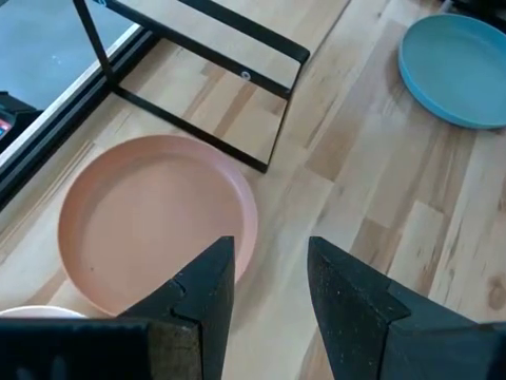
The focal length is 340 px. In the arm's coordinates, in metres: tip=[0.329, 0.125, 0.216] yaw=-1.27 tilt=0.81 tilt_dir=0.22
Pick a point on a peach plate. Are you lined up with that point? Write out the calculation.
Peach plate: at (153, 221)
Spot straight below the gripper: (237, 322)
Offset right in the image ~ -0.086 m
Offset up in the image ~ 0.095 m
Image right, in the arm's axes = (cos(yaw), sin(yaw)) = (cos(-1.27), sin(-1.27)) = (0.296, -0.955)
Image up, in the arm's axes = (-sin(yaw), cos(yaw)) = (0.955, 0.296)
Move = offset right * image right + offset up * image up = -0.086 * (0.296, -0.955) + 0.095 * (0.955, 0.296) = (0.065, 0.110) m
Target = tip + move = (0.329, 0.125) + (0.065, 0.110) = (0.394, 0.235) m
Distance to move = sqrt(0.065**2 + 0.110**2) = 0.128 m
Lined up (within 0.02 m)? 0.128 >= 0.02, so no
